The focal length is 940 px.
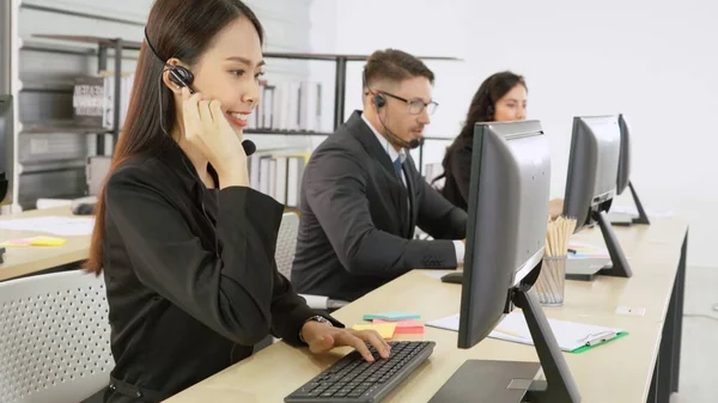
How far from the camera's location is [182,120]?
5.44ft

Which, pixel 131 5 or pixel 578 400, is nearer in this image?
pixel 578 400

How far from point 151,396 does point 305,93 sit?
3.47 meters

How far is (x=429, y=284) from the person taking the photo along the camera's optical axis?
2.39 m

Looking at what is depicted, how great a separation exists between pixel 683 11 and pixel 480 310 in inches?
232

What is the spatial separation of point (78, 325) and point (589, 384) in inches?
40.1

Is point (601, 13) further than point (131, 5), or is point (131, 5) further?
point (601, 13)

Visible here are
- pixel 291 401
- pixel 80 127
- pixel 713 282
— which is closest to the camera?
pixel 291 401

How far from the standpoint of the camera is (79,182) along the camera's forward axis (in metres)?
5.08

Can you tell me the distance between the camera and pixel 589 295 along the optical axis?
231 centimetres

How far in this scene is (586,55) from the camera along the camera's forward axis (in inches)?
268

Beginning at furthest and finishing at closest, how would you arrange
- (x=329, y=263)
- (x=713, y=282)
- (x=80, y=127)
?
(x=713, y=282)
(x=80, y=127)
(x=329, y=263)

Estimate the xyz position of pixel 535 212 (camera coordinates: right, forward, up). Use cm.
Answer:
(27, 146, -2)

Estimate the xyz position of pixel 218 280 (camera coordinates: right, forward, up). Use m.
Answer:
(-0.22, 1.48, -0.12)

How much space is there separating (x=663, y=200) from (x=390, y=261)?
4.66 meters

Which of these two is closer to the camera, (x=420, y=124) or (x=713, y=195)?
(x=420, y=124)

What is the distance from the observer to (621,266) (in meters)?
2.61

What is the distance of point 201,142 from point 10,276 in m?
1.24

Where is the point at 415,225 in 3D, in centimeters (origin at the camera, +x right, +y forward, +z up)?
(20, 329, -8)

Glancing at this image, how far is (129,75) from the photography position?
16.0 ft

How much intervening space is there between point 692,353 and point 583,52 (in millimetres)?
2863

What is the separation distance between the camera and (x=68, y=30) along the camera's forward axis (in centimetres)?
479

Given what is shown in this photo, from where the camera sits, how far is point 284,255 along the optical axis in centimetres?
309
